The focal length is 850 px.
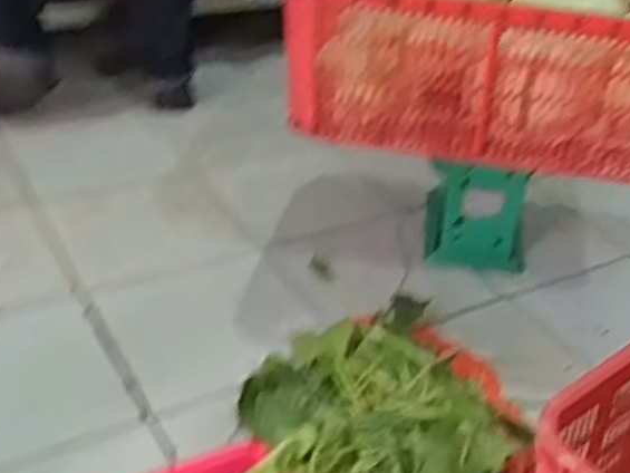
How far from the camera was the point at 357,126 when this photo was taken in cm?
128.7

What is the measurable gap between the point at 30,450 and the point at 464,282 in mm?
728

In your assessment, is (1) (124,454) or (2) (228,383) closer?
(1) (124,454)

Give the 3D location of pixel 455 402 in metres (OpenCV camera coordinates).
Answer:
(0.172, 0.201, 1.015)

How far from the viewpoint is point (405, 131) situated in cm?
128.0

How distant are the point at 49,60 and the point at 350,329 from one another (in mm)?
1030

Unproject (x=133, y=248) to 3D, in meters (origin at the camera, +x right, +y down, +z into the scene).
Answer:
(-0.306, 0.020, 1.492)

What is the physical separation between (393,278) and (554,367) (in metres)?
0.336

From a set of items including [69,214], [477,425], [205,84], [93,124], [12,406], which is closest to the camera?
[477,425]

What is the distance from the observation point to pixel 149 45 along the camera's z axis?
1.992 m

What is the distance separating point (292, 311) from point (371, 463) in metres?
0.823

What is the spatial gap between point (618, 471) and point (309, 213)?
2.163 feet

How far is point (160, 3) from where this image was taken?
1.956 metres

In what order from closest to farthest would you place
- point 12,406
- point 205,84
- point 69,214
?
point 12,406 < point 69,214 < point 205,84

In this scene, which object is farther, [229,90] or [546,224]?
[229,90]

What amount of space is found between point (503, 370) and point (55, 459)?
63.2 centimetres

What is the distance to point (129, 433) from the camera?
1106 millimetres

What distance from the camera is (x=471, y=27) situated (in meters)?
1.144

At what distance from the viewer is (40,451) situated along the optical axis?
105.8 centimetres

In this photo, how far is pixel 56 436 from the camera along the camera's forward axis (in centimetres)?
108.9

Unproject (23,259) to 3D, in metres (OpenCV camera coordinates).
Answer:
(-0.475, 0.038, 1.461)

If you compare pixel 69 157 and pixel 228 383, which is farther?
pixel 69 157

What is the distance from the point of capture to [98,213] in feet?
5.195
